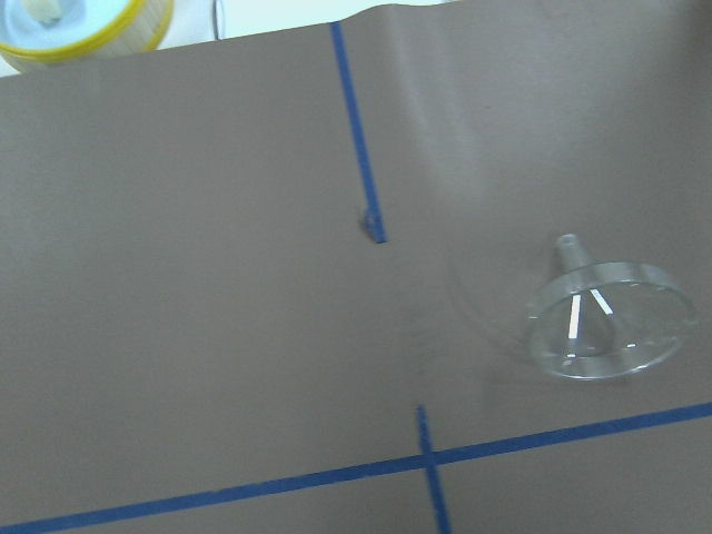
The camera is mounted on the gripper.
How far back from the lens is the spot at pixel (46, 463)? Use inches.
15.9 in
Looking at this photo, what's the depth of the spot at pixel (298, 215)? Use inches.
17.6 in
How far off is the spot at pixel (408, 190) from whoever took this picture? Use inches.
17.6 in
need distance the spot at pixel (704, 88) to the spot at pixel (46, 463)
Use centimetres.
64.0 cm
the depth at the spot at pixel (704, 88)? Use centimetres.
46.0 cm
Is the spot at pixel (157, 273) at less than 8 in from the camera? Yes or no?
no
